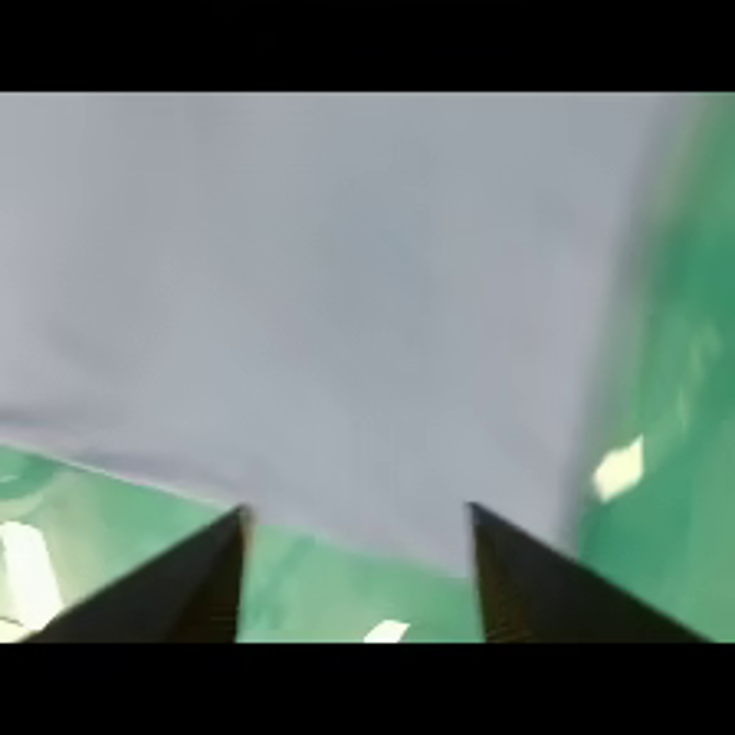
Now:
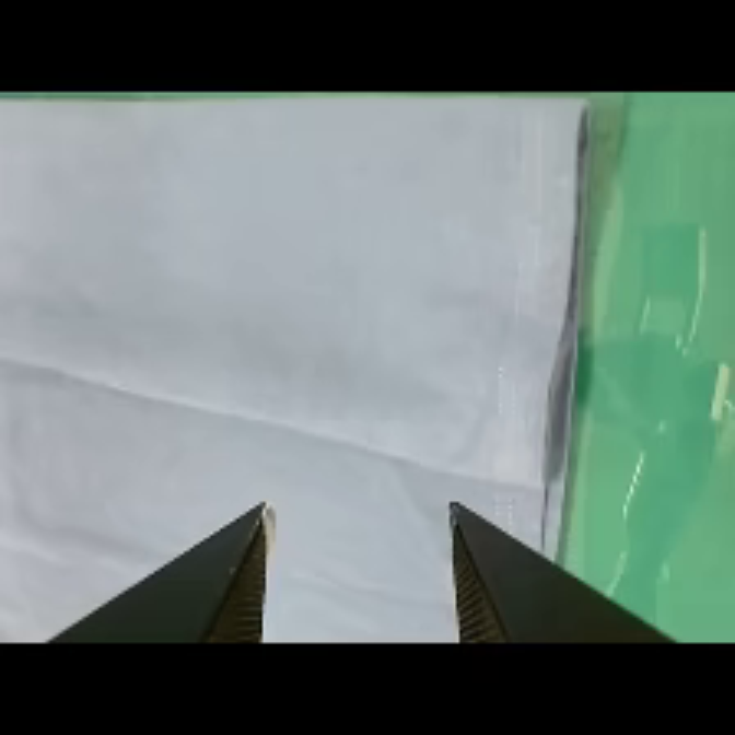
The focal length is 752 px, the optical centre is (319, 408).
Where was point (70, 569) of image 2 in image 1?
[32, 365]
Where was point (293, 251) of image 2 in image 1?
out of view
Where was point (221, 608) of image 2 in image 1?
on the gripper
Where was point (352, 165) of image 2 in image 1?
out of view
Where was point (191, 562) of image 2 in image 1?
on the gripper
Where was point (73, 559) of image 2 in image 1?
[33, 354]
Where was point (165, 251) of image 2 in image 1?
out of view
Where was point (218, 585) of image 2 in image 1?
on the gripper
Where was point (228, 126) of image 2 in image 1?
out of view
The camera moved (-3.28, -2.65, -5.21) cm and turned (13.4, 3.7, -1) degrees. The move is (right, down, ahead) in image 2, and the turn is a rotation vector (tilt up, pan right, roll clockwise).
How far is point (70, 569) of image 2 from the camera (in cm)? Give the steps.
In image 1: (32, 365)
Lens distortion: small
Corrected for the turn = (32, 365) rotated by (-13.4, -3.7, 1) degrees = (-30, 538)
Parallax in x = -30 - 70 = -100 px
Pixels from centre = -30 - 319 = -349 px
Depth = (focal length · move right - pixels from centre · move ahead) / parallax = (752 · (-3.28) - (-349) · (-5.21)) / (-100) = (-2466.56 - 1818.29) / (-100) = -4284.85 / (-100) = 42.8 cm
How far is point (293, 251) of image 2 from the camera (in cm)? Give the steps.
In image 1: out of view, so can't triangulate
Depth by eye ≈ 34.4 cm
